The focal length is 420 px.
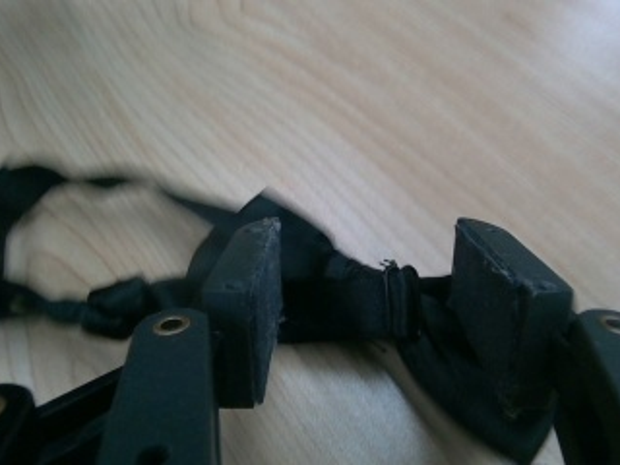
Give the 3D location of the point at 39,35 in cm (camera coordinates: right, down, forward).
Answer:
(-12.0, -8.8, 19.4)

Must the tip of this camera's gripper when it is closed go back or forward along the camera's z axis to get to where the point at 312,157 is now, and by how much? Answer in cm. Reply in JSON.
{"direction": "forward", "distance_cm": 3.7}

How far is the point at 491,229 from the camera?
89 mm

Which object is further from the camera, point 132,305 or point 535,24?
point 535,24

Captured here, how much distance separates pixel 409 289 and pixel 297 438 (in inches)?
1.75

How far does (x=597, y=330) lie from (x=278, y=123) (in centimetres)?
12.5

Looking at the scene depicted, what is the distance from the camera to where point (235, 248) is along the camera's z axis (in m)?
0.084

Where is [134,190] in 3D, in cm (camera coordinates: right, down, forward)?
(-5.8, -1.4, 14.3)

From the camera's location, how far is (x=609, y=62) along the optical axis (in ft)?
0.582

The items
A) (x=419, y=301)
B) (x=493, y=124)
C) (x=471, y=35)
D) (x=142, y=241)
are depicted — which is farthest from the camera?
(x=471, y=35)

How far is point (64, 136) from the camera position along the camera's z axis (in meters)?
0.158

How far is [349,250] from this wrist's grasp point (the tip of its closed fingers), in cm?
1.7

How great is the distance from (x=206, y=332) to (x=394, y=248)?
0.076 m

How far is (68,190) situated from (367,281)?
0.108 meters

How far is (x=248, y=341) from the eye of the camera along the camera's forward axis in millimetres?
70

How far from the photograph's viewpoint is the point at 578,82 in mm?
170

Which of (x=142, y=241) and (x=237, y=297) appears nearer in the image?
(x=237, y=297)

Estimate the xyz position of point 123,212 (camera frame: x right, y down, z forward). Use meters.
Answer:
(-0.060, -0.007, 0.138)

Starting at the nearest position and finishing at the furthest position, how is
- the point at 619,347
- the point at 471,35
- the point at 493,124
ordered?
the point at 619,347
the point at 493,124
the point at 471,35

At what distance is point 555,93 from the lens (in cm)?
16.7

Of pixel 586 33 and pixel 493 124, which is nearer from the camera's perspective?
pixel 493 124

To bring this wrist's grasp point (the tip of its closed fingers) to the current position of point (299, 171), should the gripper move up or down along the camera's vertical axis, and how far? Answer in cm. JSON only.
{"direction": "up", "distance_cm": 2.7}

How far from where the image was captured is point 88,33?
0.636 feet

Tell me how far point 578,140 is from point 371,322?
0.390 ft

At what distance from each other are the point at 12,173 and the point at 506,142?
0.568 ft

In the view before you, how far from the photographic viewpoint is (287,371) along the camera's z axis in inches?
4.27

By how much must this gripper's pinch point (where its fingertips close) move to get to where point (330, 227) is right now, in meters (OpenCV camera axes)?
(-0.009, -0.008, 0.021)
